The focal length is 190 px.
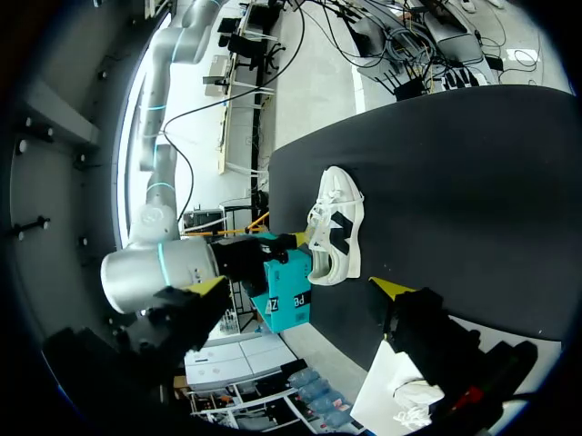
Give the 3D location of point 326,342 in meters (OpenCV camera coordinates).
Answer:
(0.359, 1.515, 1.853)

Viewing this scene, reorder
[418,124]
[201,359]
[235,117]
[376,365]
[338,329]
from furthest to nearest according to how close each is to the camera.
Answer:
[235,117]
[201,359]
[338,329]
[418,124]
[376,365]

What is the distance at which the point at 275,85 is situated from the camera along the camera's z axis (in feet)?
8.600

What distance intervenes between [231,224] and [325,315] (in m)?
2.981

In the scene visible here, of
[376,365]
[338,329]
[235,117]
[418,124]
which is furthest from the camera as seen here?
[235,117]

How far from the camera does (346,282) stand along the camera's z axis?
1.607 ft

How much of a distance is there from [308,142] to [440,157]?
0.438 metres

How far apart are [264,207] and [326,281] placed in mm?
2457

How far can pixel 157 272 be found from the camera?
7.88 inches

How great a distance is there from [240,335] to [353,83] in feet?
13.074

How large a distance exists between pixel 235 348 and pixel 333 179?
3489 millimetres

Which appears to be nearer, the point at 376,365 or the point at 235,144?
the point at 376,365

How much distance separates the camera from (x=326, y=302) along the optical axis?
57.2 centimetres

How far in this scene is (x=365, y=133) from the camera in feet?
1.310

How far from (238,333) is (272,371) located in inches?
40.48

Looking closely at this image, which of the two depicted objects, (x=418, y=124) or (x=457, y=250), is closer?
(x=457, y=250)

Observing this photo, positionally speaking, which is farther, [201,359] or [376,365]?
[201,359]

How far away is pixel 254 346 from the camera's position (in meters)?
2.740

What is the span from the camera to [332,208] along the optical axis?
16.62 inches

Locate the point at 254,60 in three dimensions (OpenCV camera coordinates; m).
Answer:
(-0.665, -2.477, 2.307)

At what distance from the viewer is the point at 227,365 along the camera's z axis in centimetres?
220.3

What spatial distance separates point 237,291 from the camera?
136.04 inches

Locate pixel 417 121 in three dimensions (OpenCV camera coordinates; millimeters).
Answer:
(231, -174, 276)
